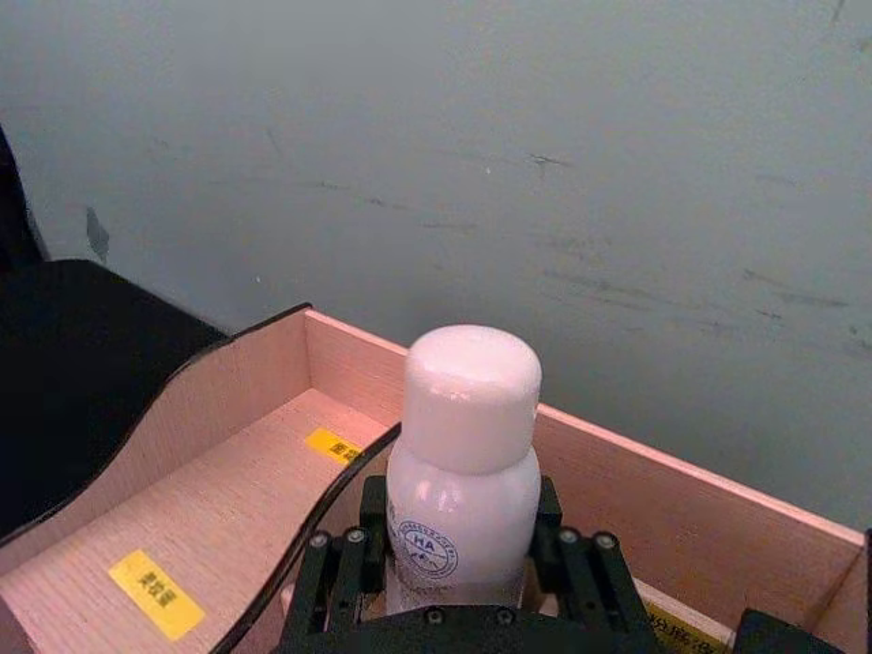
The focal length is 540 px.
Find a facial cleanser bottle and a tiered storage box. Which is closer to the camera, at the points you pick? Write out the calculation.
Facial cleanser bottle: pixel (465, 465), depth ≈ 12.3 cm
Tiered storage box: pixel (176, 416), depth ≈ 26.1 cm
Comparison: 12.3 < 26.1
Closer to the camera: facial cleanser bottle
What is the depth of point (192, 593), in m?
0.21
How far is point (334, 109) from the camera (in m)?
0.35
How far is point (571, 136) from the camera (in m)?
0.26
